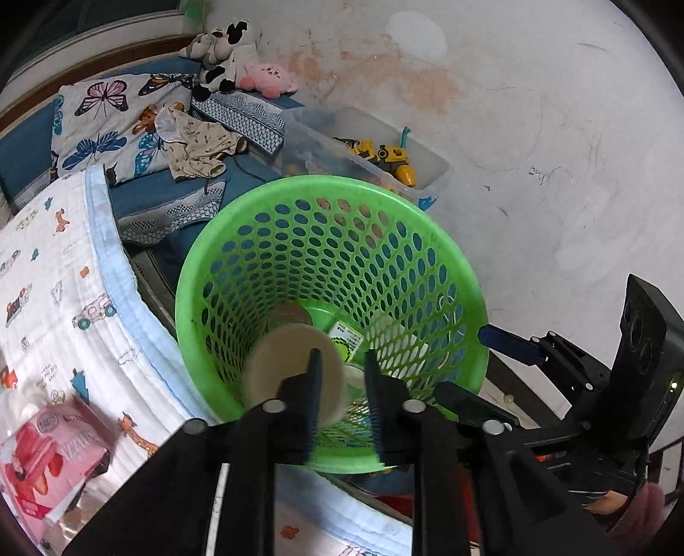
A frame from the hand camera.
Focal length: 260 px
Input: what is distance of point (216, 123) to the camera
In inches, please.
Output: I'd say 28.5 in.
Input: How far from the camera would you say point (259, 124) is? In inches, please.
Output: It's roughly 27.9 in from the lens.
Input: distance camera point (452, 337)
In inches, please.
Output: Close to 9.9 in.
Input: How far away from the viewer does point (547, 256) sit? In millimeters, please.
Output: It's 631 mm away.
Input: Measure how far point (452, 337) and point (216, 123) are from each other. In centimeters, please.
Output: Roughly 97.5 cm in a straight line.
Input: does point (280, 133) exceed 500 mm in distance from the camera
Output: Yes.
